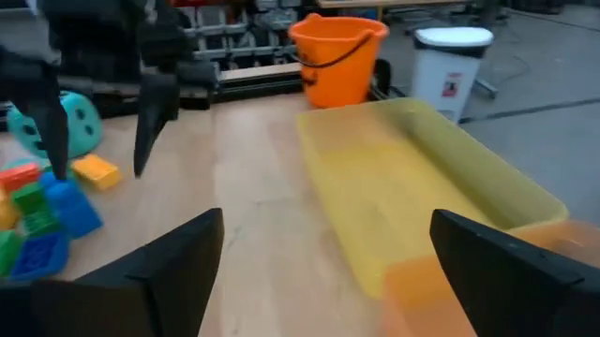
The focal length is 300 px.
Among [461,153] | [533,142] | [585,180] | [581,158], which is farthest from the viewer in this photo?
[533,142]

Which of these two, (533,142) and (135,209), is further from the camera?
(533,142)

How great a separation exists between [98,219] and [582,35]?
512.5cm

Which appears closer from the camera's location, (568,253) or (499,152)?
(568,253)

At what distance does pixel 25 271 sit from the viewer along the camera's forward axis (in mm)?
275

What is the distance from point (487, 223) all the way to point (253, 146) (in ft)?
1.05

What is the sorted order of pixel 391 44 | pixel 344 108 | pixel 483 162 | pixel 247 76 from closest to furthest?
pixel 483 162, pixel 344 108, pixel 247 76, pixel 391 44

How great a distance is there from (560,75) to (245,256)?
3.49m

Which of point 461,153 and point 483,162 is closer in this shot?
point 483,162

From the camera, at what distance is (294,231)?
327 millimetres

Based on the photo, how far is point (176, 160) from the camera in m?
0.44

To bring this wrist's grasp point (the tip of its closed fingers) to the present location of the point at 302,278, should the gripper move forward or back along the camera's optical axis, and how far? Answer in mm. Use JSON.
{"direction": "forward", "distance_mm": 174}

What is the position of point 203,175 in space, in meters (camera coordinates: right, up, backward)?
(-0.132, -0.008, -0.409)

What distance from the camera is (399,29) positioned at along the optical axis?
4.04 m

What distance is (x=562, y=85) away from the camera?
2.52m

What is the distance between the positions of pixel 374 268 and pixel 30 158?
517mm

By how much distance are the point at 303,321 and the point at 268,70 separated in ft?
1.86

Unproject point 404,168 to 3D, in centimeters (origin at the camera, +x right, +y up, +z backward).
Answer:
(13.8, 0.3, -40.5)

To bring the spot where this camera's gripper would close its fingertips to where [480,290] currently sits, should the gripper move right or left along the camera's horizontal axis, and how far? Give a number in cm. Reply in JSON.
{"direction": "right", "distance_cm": 3.8}

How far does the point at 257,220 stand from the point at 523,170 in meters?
1.84

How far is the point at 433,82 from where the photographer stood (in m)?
1.90

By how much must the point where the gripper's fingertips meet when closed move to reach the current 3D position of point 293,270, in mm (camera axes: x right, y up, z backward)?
(-18, -78, -181)

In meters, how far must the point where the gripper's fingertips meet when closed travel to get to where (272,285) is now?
0.19

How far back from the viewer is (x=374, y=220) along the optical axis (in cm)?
33.8

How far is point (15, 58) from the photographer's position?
0.715 ft

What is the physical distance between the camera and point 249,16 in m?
1.97

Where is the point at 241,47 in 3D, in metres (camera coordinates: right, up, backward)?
(-0.400, 0.816, -2.005)
